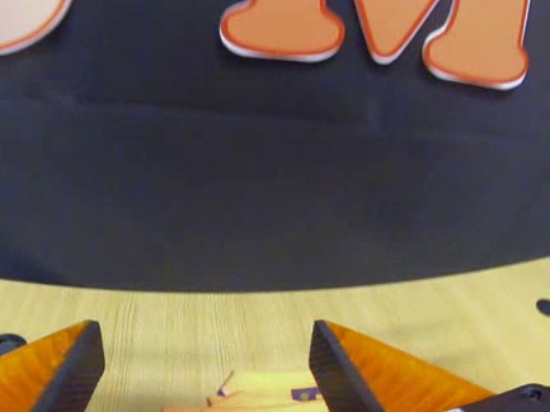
**In this picture, how far from the camera is the wooden table at x=178, y=328? Reply in plain English.**
The camera is 0.509 m from the wooden table at x=178, y=328.

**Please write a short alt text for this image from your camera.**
Orange cut-out shapes on a dark sheet beside a pale wood-grain surface, seen past a gripper.

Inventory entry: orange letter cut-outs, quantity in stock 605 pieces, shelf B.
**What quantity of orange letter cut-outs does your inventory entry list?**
The entry lists 605 pieces.

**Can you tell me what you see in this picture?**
I see a dark sheet with parts of orange, white-edged letter-like shapes on it, lying next to a pale wood-grain surface, with my two gripper fingers and a partly visible yellow-orange object at the bottom.

